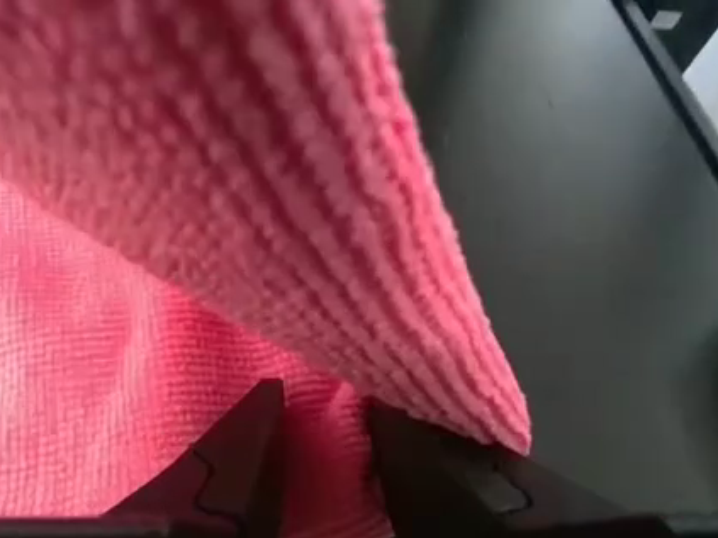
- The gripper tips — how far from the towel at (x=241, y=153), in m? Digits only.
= 0.068
